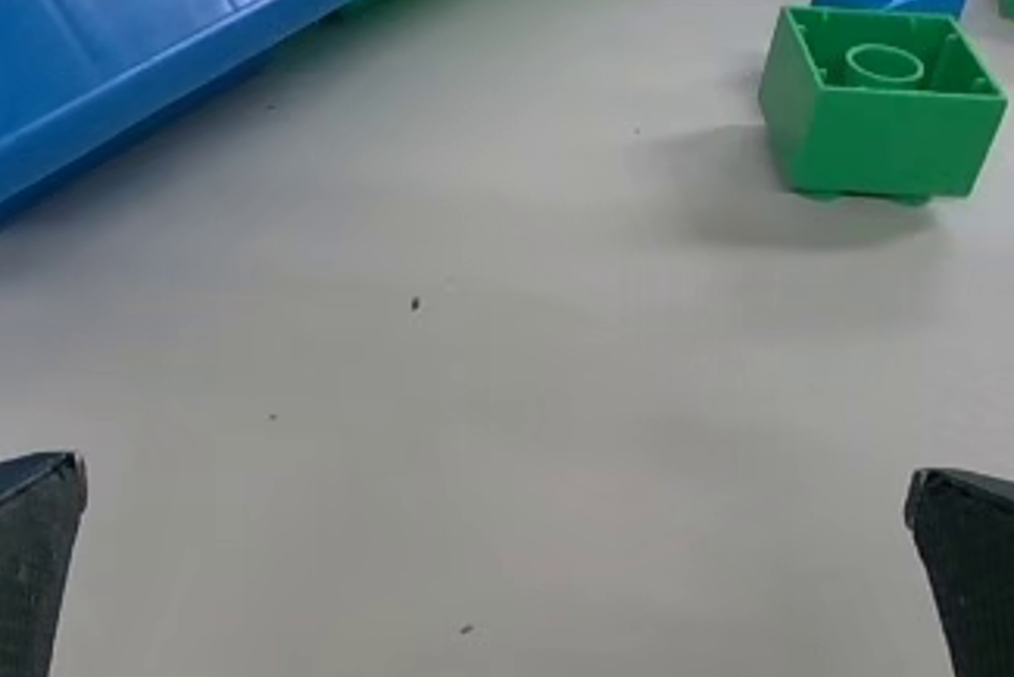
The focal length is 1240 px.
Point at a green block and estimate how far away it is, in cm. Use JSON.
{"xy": [884, 107], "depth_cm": 20.6}
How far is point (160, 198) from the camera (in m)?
0.21
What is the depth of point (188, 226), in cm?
20.9
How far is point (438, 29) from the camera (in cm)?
26.5
